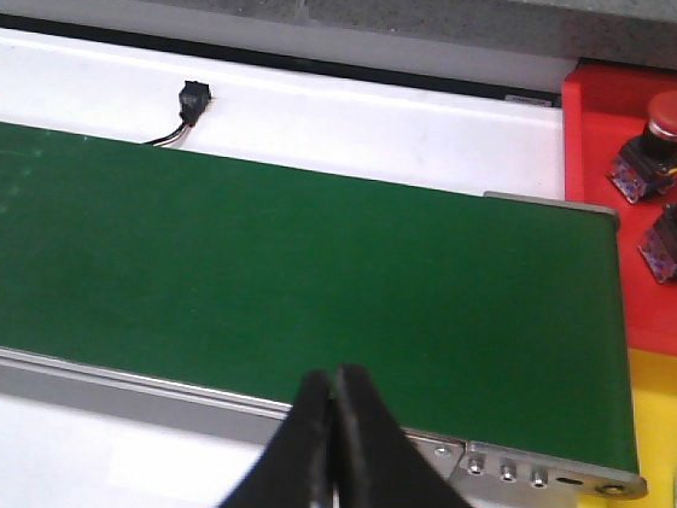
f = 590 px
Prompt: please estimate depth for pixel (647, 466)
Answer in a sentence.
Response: It's about 33.0 centimeters away.

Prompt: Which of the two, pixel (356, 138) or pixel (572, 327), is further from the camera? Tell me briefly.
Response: Pixel (356, 138), by depth.

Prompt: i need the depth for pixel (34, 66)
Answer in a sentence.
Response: Pixel (34, 66) sits about 51.9 centimeters away.

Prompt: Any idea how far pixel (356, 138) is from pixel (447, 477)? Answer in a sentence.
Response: It's about 27.5 centimeters.

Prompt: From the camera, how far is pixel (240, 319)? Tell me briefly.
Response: Somewhere near 30.8 centimeters.

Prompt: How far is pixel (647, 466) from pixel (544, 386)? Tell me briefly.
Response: Looks like 9.8 centimeters.

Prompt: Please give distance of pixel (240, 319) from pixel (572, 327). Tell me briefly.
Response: Just about 17.2 centimeters.

